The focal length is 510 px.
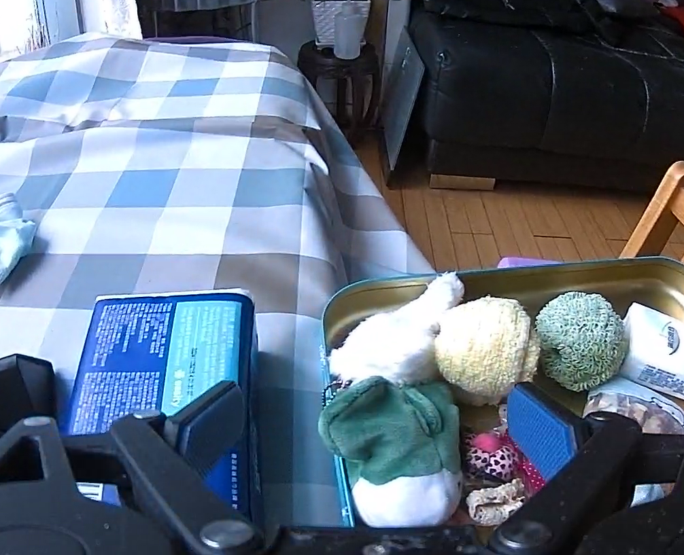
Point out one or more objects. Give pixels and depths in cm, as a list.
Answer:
- white packet (672, 354): 27.6 cm
- metal tin tray (625, 276): 34.8 cm
- white plush toy (400, 327): 25.8 cm
- blue tissue box (169, 354): 24.4 cm
- yellow knitted ball (489, 348): 23.5 cm
- black sofa (584, 90): 91.4 cm

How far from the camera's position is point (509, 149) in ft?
3.42

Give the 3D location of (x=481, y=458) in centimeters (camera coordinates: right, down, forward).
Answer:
(6.6, 8.9, 22.9)

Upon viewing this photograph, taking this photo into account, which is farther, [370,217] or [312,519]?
[370,217]

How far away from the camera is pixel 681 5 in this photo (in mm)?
1609

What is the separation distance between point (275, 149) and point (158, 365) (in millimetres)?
315

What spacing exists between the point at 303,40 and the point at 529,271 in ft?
3.41

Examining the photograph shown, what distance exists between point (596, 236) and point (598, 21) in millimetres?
578

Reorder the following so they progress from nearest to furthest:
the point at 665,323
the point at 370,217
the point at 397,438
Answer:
the point at 397,438 → the point at 665,323 → the point at 370,217

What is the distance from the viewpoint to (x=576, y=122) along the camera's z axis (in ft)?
3.13

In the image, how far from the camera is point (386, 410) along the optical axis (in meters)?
0.22

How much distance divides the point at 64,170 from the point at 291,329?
32.8 centimetres

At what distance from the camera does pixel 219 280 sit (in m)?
0.37

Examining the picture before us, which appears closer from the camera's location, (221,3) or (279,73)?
(279,73)

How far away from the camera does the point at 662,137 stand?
96.3 centimetres

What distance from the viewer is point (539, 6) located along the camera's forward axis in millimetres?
1031

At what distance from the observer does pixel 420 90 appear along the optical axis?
983mm

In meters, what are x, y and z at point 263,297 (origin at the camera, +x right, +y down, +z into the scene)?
(-0.055, 0.014, 0.356)
